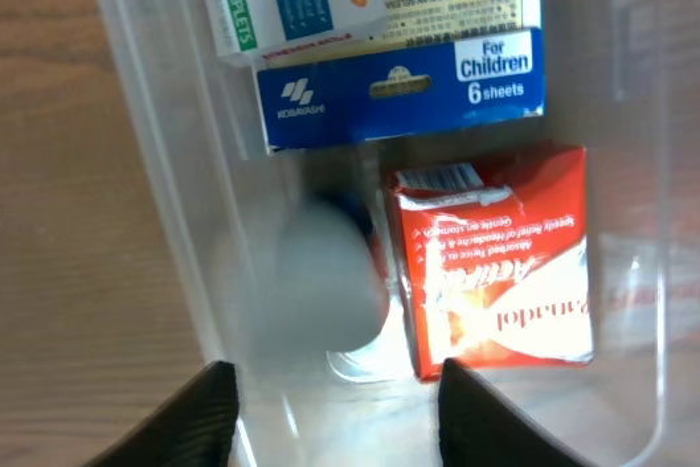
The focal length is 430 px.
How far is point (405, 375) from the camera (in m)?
0.213
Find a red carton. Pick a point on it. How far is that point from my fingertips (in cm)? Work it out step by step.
Where the fingertips would meet: at (322, 381), depth ≈ 9.5 cm
Red carton: at (488, 213), depth ≈ 14.6 cm
Forward = object depth − fingertip depth = 14.6 − 9.5 = 5.1 cm
Right of the fingertips ≈ 5.6 cm
Down from the fingertips ≈ -3.9 cm
Distance = √(forward² + right² + down²) = √(5.1² + 5.6² + (-3.9)²) = 8.5 cm
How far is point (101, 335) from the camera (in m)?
0.217
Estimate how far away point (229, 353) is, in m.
0.215
